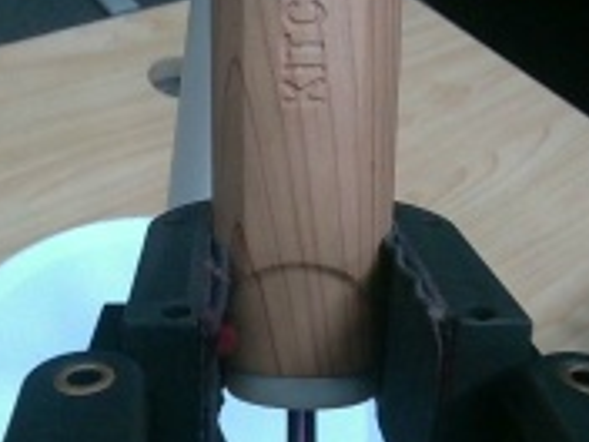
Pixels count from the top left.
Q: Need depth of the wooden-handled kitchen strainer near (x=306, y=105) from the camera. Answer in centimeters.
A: 9.0 cm
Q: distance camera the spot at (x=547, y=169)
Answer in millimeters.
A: 514 mm
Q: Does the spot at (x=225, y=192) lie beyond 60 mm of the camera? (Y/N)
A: Y
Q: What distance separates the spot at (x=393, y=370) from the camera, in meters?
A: 0.093 m
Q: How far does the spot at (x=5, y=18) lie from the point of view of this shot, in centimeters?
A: 153.0 cm
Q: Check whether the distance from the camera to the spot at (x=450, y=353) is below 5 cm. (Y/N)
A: N
